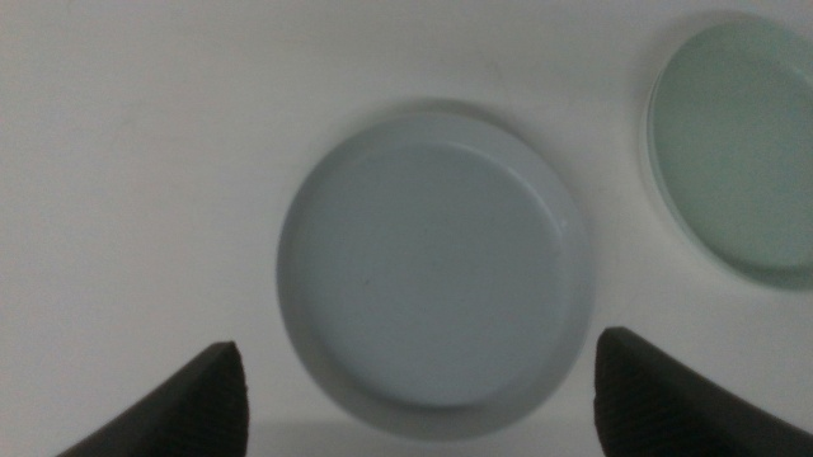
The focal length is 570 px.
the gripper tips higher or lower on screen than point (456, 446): higher
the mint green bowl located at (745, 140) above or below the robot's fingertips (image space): above
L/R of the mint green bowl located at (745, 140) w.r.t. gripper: right
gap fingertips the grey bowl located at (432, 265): 21 cm
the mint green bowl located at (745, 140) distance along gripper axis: 28 cm
